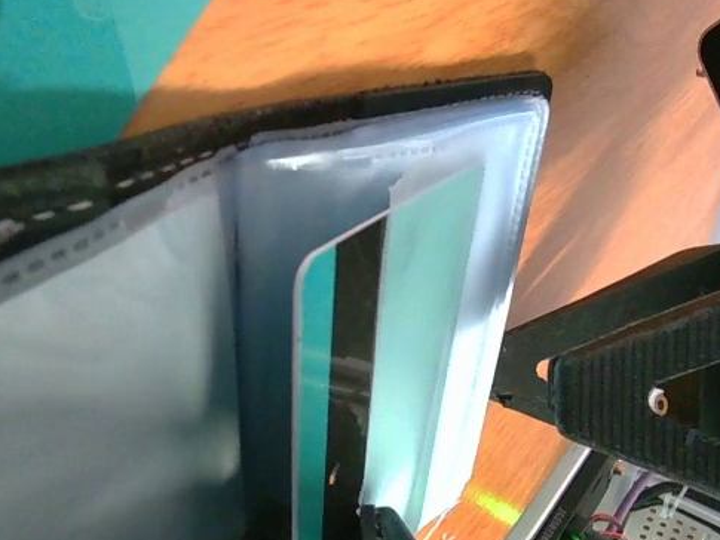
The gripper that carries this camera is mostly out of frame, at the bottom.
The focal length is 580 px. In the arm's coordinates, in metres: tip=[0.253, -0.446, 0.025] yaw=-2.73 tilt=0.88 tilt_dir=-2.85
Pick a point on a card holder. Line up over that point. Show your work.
Card holder: pixel (72, 321)
Where the gripper would land: (327, 538)
Offset right in the picture ~ -0.028 m
Offset up in the picture ~ 0.049 m
Picture right, in the arm's axes = (cos(yaw), sin(yaw)) = (cos(-2.73), sin(-2.73)) = (-0.916, -0.400)
Picture up, in the arm's axes = (-sin(yaw), cos(yaw)) = (0.400, -0.916)
Move = offset right * picture right + offset up * picture up = -0.028 * (-0.916, -0.400) + 0.049 * (0.400, -0.916) = (0.045, -0.034) m
New position = tip + move = (0.253, -0.446) + (0.045, -0.034) = (0.298, -0.480) m
Length of the move = sqrt(0.045**2 + (-0.034)**2) = 0.056 m
Lined up before the move (within 0.02 m)? 0.056 >= 0.02, so no
